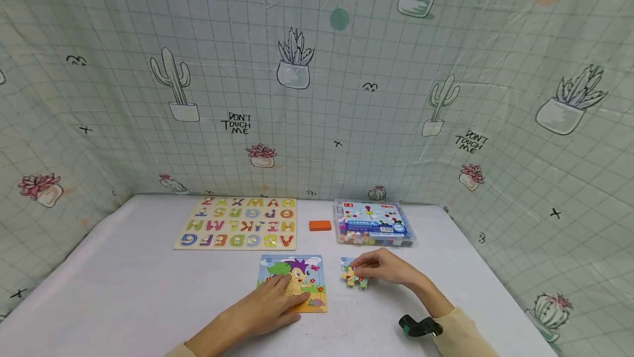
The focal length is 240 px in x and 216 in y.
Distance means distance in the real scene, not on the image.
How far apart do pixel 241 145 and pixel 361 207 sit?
39.5 cm

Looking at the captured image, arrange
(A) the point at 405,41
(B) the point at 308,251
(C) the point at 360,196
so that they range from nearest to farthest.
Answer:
(A) the point at 405,41
(B) the point at 308,251
(C) the point at 360,196

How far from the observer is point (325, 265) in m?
0.584

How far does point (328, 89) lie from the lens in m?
0.552

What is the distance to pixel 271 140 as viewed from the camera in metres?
0.635

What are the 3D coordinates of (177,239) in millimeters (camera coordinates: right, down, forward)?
(-335, 164, 597)

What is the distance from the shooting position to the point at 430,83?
55.5 centimetres

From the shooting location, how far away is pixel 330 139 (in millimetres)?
634

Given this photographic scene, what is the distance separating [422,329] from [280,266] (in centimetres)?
31.1

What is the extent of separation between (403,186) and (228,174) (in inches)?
20.58

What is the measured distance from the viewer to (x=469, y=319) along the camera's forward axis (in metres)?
0.396

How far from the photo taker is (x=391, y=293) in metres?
0.542

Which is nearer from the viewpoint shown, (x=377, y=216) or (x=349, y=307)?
(x=349, y=307)

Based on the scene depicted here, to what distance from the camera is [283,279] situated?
0.496 metres

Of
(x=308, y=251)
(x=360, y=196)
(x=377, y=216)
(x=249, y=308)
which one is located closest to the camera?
(x=249, y=308)

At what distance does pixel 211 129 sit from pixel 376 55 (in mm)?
417

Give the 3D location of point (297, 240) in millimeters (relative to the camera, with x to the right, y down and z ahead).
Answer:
(-43, 180, 640)

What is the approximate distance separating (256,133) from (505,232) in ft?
2.204

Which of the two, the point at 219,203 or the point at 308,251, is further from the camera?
the point at 219,203

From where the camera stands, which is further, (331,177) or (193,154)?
(331,177)

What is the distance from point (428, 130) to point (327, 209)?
37.5cm

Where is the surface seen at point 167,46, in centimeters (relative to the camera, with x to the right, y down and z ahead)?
(-28.3, -28.5, 46.7)

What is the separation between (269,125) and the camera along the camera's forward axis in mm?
605
